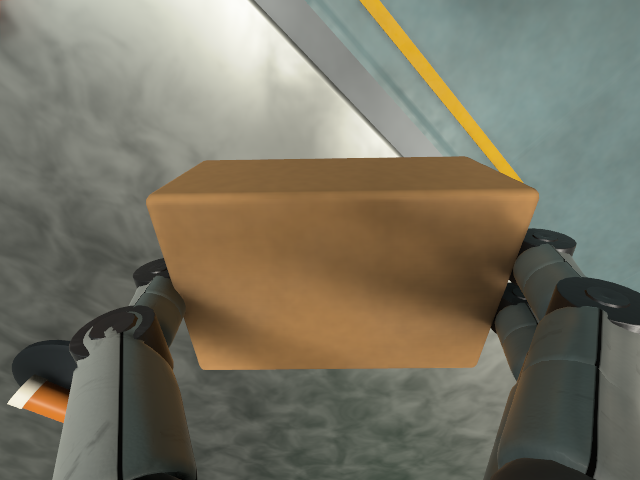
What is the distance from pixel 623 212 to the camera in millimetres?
1169

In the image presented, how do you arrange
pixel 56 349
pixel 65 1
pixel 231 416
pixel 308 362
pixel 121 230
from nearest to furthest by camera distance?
pixel 308 362
pixel 65 1
pixel 121 230
pixel 56 349
pixel 231 416

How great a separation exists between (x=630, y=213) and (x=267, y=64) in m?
1.637

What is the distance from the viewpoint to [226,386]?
1.415 feet

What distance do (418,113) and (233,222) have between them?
107.7 cm

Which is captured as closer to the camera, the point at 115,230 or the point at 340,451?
the point at 115,230

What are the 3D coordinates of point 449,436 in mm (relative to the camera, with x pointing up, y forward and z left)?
(-347, 495, -228)

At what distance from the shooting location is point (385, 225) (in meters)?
0.087

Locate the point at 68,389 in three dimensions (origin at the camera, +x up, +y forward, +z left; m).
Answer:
(-0.214, 0.402, 0.360)

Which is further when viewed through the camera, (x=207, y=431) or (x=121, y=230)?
(x=207, y=431)

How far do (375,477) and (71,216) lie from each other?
0.688 metres

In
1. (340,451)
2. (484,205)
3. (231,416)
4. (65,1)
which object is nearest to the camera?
(484,205)

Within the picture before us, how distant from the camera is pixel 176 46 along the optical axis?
0.224 meters

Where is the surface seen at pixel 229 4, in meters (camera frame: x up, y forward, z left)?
(0.177, 0.211, 0.068)

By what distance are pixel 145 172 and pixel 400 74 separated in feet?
3.064

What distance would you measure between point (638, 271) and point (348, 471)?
164.7cm

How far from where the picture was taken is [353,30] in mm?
881

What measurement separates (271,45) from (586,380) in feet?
0.867

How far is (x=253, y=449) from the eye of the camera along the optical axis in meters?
0.520

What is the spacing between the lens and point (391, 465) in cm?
54.6

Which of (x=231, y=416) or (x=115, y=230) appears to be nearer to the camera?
(x=115, y=230)

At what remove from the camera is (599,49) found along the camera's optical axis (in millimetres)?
900

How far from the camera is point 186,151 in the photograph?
0.863 ft
